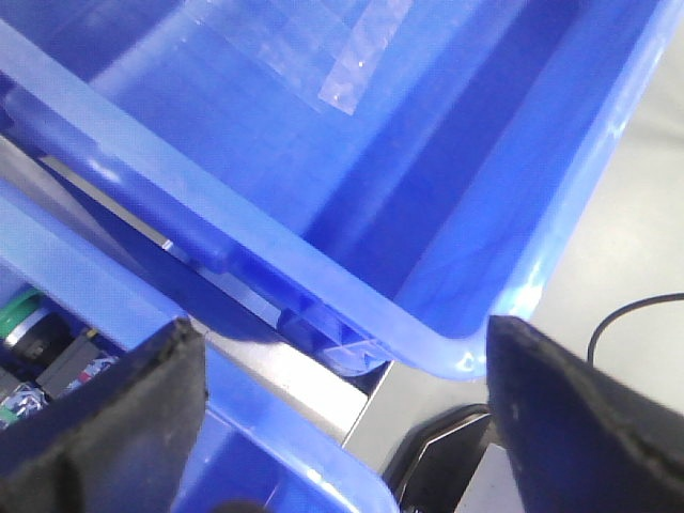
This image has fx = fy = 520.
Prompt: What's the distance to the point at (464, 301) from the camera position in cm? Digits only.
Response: 24.4

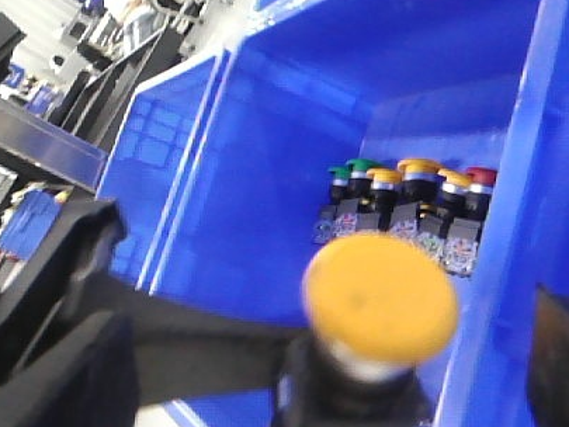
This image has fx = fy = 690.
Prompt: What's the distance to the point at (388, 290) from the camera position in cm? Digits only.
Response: 16.5

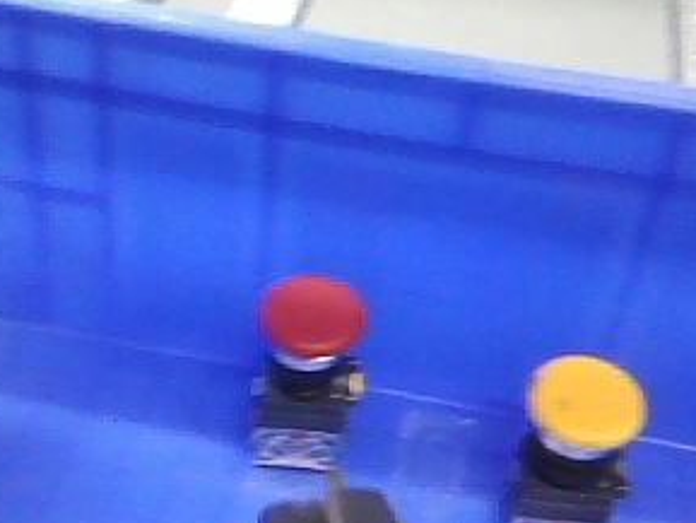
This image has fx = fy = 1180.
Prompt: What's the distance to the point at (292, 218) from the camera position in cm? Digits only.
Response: 45.4

